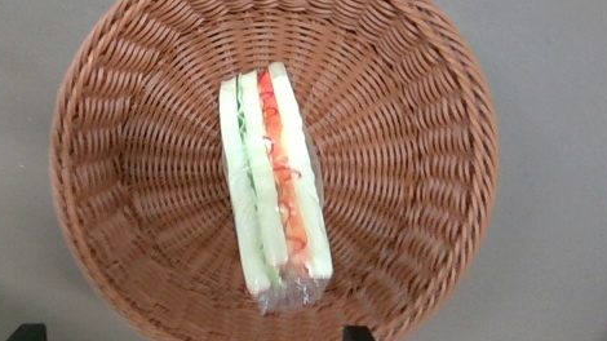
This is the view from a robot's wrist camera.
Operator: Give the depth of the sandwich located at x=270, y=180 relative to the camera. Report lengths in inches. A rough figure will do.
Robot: Around 11 in
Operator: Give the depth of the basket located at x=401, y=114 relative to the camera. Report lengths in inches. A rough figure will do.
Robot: Around 14 in
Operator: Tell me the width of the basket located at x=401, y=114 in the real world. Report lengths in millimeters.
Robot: Around 289 mm
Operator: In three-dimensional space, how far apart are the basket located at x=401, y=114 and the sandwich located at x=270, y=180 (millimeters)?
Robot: Around 126 mm
